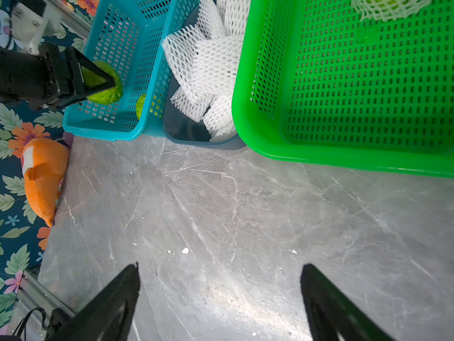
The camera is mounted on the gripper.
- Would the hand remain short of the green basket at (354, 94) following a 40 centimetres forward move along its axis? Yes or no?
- no
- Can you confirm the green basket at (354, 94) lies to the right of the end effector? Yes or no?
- yes
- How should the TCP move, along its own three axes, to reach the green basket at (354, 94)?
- right 18.1 centimetres / up 5.5 centimetres / forward 20.2 centimetres
